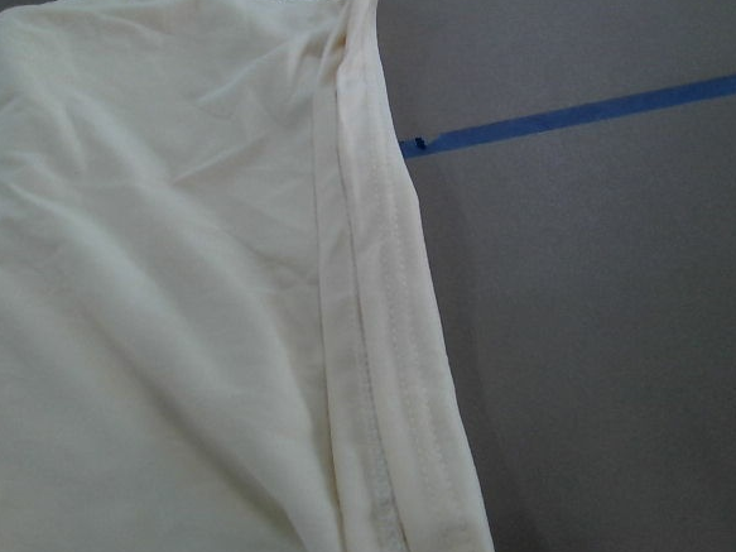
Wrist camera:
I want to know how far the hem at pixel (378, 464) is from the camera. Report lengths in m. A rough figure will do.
0.21 m or so.

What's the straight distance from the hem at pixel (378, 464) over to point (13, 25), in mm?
I get 304 mm.

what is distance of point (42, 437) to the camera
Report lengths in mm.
Point (42, 437) sits about 223 mm away.

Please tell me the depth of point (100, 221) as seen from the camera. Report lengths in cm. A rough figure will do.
Point (100, 221) sits about 27 cm away.

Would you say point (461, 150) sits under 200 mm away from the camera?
no

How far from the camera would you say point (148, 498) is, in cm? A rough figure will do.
It's 21 cm away.

